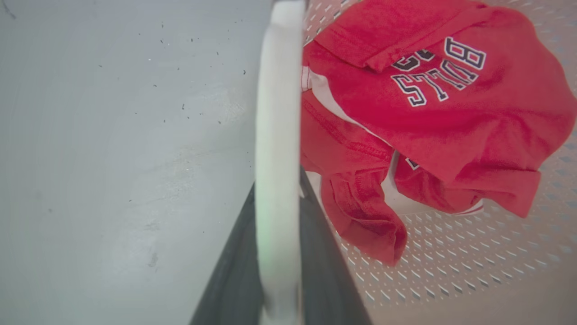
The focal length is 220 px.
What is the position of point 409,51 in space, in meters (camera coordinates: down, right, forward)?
(-0.077, 0.090, 0.160)

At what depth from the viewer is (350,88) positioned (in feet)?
0.568

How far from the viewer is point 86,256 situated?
0.242 meters

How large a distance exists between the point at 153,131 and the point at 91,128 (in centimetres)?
6.3

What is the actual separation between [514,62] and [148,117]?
0.990 ft

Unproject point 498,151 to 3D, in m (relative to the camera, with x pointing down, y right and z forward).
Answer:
(-0.003, 0.156, 0.158)

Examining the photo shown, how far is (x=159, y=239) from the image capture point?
0.244 meters

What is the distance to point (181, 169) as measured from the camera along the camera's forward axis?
231 millimetres

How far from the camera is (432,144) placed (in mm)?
155

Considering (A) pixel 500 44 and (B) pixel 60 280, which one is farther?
(B) pixel 60 280

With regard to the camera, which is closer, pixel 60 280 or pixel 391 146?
pixel 391 146

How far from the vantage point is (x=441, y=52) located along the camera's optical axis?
0.491ft

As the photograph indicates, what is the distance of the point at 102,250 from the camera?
0.797ft

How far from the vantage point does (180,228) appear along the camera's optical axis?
24.3cm

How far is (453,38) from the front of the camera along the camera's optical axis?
0.484 feet

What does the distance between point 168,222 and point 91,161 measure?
3.99 inches

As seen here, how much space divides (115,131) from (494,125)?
0.330 metres

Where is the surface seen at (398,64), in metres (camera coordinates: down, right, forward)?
(-0.068, 0.082, 0.163)

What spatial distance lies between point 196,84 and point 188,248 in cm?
18.0

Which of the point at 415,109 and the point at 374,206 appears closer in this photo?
the point at 415,109

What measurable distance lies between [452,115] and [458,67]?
0.108 ft
